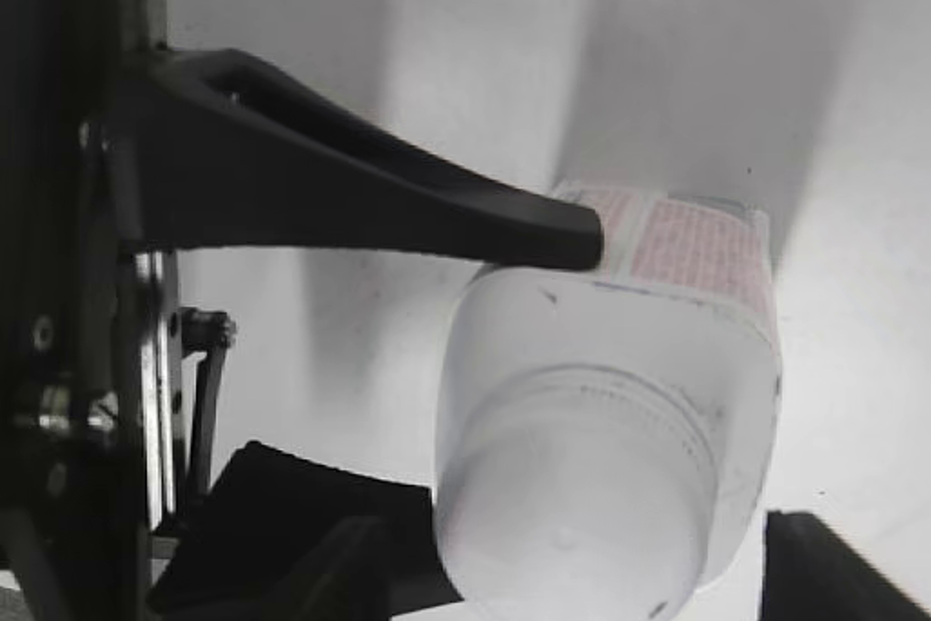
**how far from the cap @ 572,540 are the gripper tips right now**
6 mm

